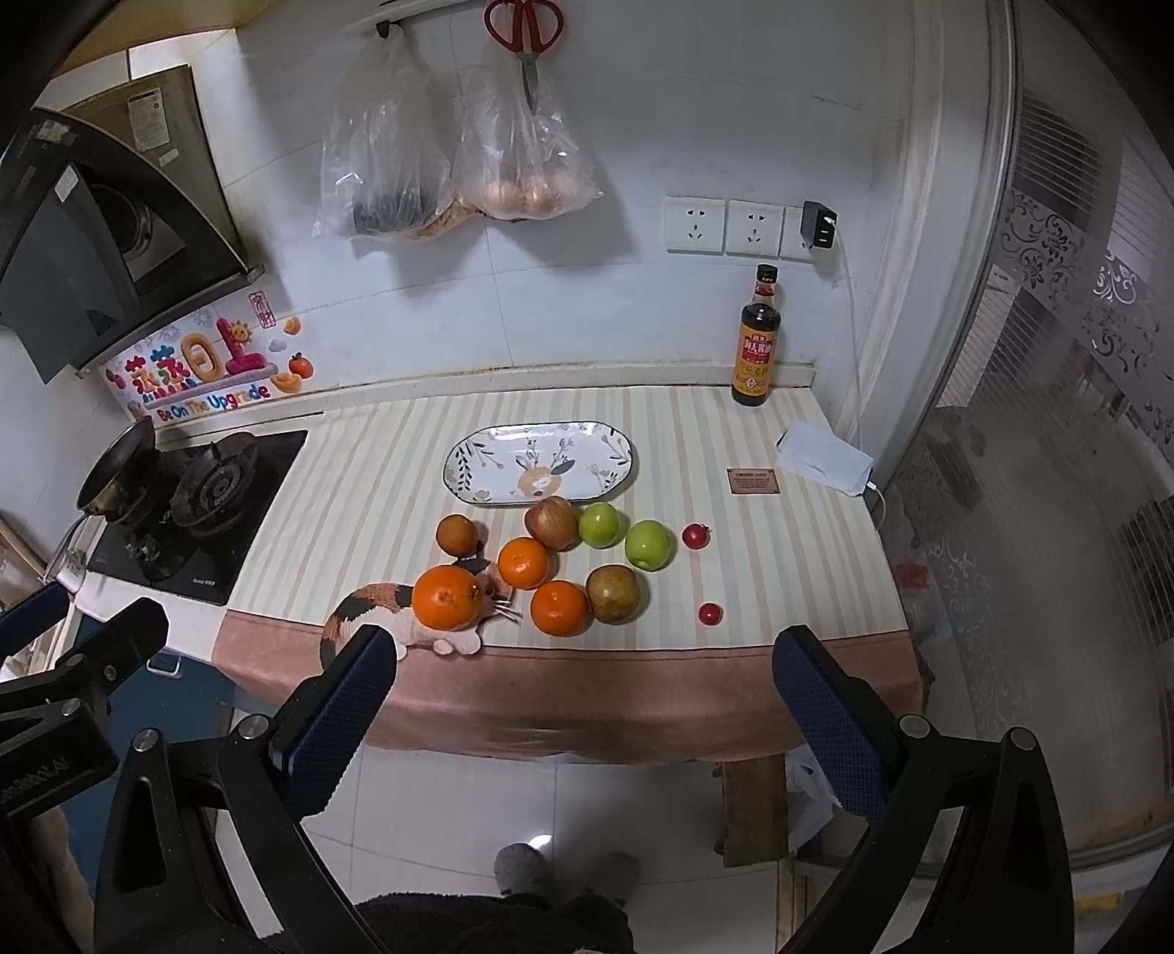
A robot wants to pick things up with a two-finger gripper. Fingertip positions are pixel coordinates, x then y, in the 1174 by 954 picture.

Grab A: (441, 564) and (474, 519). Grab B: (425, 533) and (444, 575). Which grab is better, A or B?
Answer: A

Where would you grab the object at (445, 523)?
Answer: [[435, 553], [484, 528]]

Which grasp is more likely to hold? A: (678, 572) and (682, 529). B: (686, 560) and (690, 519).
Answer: B

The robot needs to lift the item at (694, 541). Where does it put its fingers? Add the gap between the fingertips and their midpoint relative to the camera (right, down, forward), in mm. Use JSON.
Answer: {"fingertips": [[689, 558], [699, 520]], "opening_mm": 61, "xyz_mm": [140, 51, 562]}

